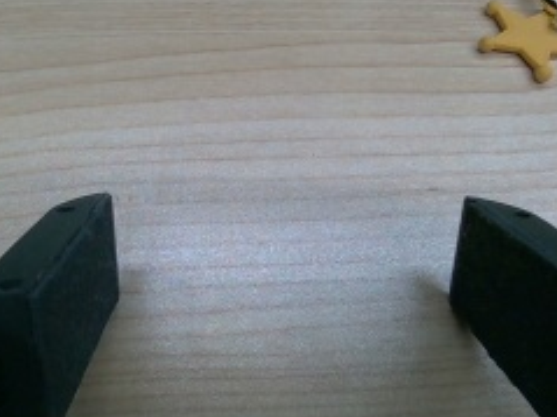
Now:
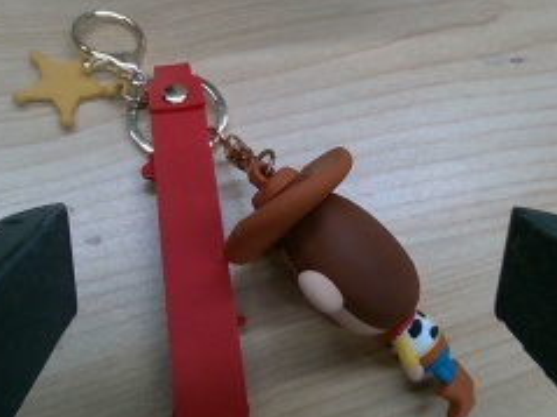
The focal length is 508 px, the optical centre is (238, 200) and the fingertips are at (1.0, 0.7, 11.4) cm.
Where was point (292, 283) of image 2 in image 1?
out of view
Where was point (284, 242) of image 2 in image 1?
out of view
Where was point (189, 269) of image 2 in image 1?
out of view
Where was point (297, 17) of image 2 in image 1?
out of view
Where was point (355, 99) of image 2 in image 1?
out of view
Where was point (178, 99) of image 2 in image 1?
out of view
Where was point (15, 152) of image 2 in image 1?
[486, 99]
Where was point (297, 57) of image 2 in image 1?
out of view
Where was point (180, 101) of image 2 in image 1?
out of view
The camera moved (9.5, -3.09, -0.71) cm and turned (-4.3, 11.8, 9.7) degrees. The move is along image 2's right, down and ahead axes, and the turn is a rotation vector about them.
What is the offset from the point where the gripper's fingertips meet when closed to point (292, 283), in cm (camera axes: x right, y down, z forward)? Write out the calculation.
Match in image 1: out of view, so can't triangulate
Depth: about 13.7 cm
Right of the camera = (x - centre x) * depth / focal length = (292 - 238) * 13.7 / 508 = 1.5 cm
Down from the camera = (y - centre y) * depth / focal length = (283 - 200) * 13.7 / 508 = 2.2 cm
From the fingertips = (right, down, depth) - fingertips = (1.5, 2.2, 13.7) - (1.0, 0.7, 11.4) = (0.5, 1.5, 2.3) cm
Is that point where the fingertips would close? no
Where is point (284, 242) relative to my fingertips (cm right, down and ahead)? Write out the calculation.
Match in image 1: out of view, so can't triangulate
Depth: about 11.9 cm
Right of the camera = (x - centre x) * depth / focal length = (284 - 238) * 11.9 / 508 = 1.1 cm
Down from the camera = (y - centre y) * depth / focal length = (242 - 200) * 11.9 / 508 = 1.0 cm
From the fingertips = (right, down, depth) - fingertips = (1.1, 1.0, 11.9) - (1.0, 0.7, 11.4) = (0.1, 0.3, 0.5) cm
Is that point where the fingertips would close? yes
